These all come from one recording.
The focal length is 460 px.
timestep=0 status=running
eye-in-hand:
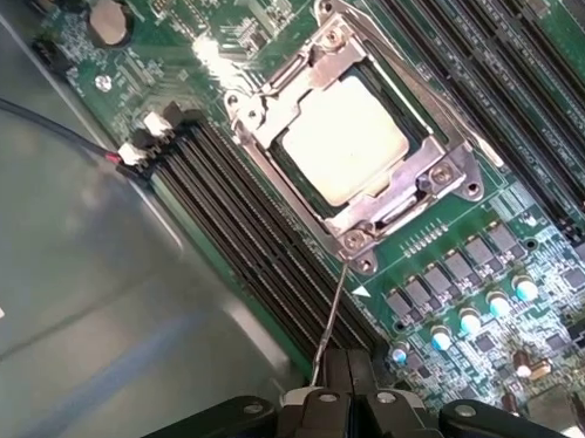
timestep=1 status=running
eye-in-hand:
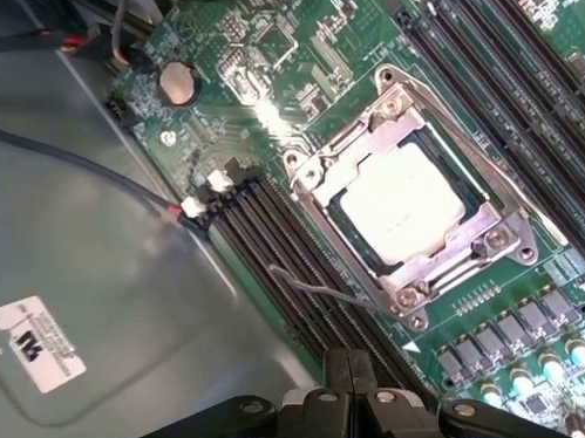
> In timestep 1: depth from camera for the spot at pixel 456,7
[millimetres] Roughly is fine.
around 178mm
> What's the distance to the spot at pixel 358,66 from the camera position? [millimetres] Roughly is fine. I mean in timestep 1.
around 200mm
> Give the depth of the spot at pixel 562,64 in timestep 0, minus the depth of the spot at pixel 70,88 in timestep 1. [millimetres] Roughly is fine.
-78mm
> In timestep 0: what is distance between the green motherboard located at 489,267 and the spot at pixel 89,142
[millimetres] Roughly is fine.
around 188mm
